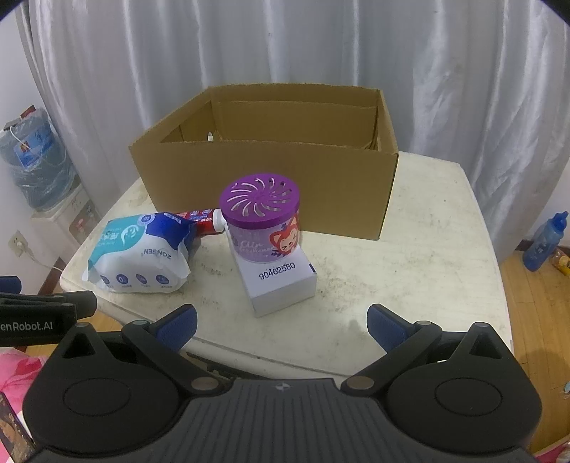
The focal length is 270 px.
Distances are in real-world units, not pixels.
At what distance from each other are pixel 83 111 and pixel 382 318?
934mm

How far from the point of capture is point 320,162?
0.247 m

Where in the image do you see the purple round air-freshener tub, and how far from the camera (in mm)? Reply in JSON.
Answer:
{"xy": [262, 221], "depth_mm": 206}

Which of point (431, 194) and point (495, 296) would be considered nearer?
point (495, 296)

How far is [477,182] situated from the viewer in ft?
1.831

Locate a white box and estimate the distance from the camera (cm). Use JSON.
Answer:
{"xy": [281, 281], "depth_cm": 22.8}

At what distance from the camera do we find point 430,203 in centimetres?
34.7

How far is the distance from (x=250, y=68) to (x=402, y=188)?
0.418 metres

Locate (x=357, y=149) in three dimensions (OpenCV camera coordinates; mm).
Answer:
(64, -83, 227)

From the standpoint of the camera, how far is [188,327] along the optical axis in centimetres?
10.9

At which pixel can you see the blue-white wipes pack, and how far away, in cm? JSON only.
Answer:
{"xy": [141, 253], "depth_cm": 23.6}

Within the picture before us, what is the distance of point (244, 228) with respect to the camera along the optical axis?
211mm

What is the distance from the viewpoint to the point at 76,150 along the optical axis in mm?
708

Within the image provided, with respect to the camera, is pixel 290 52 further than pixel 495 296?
Yes

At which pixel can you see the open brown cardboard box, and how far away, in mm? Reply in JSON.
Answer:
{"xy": [332, 184], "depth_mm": 263}

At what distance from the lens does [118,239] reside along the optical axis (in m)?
0.246

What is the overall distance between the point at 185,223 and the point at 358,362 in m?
0.226

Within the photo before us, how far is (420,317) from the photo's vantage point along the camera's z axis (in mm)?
235

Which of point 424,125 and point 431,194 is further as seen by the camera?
point 424,125

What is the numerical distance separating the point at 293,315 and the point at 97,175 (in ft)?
3.070

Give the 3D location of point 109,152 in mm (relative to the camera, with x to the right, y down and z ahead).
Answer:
(-572, -284, 694)
